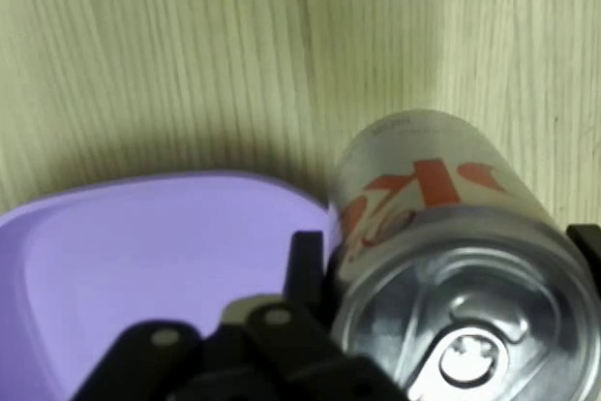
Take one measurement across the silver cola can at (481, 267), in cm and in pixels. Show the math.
True span ≈ 4.9 cm
Opposite edges: (337, 265), (588, 269)
Apparent span = sqrt((588 - 337)^2 + (269 - 265)^2) = 251 px
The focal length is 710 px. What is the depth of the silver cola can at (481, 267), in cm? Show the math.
Depth = focal length * true span / apparent span = 710 * 4.9 / 251 = 13.9 cm
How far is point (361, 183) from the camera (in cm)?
17.4
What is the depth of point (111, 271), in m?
0.33
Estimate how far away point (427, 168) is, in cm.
16.5
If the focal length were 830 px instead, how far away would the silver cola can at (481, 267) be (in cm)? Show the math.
Depth = focal length * true span / apparent span = 830 * 4.9 / 251 = 16.2 cm
